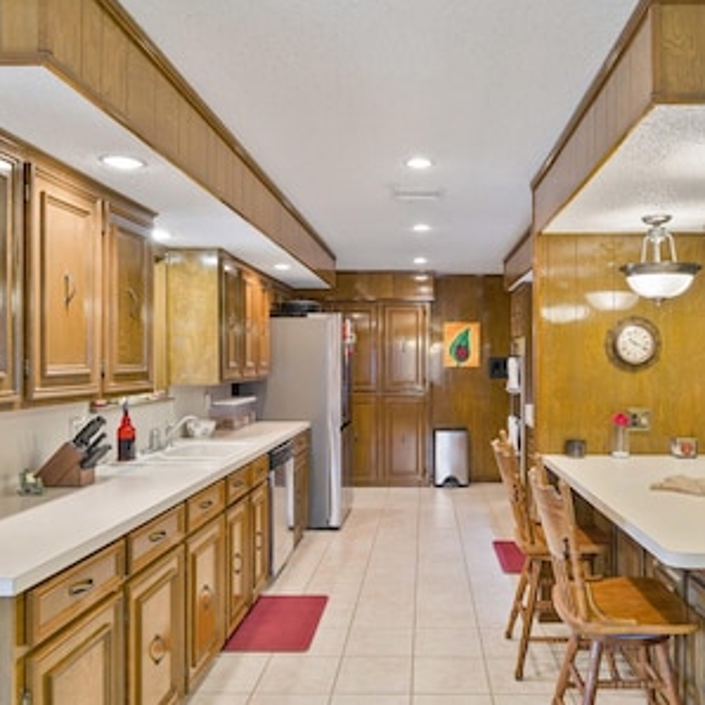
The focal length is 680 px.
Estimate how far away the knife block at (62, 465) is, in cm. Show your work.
Edge pixels: (36, 474), (94, 474)
Real size: about 23.6 cm
Size in pixels = 94 - 36 = 58 px
Depth = focal length * real size / size in pixels = 680 * 23.6 / 58 = 276.7 cm
